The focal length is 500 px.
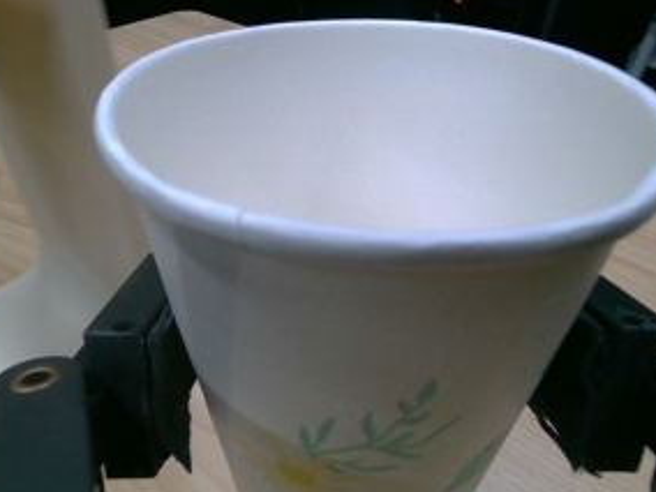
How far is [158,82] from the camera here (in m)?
0.067

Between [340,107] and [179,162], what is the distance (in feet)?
0.096

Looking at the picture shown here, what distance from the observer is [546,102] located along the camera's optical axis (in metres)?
0.073

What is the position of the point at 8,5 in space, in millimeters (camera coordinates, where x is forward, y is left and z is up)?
(128, 85, 64)

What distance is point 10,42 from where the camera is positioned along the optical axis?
14.0 cm

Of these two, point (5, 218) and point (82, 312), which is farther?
point (5, 218)

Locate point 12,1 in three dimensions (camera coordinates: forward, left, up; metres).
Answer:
(0.125, 0.082, 0.064)

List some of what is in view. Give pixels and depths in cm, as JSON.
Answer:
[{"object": "white paper cup", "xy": [386, 271], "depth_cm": 3.9}]

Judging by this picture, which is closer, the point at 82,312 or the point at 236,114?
the point at 236,114

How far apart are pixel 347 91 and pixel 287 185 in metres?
0.019

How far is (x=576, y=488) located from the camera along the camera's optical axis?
0.199 metres

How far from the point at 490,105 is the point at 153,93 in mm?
51

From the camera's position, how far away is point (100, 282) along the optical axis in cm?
20.9

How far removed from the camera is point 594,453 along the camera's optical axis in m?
0.071

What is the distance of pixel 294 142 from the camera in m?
0.084

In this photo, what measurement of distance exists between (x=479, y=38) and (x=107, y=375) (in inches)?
2.82

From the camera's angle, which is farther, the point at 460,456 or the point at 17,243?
the point at 17,243

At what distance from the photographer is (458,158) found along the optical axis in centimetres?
8.5
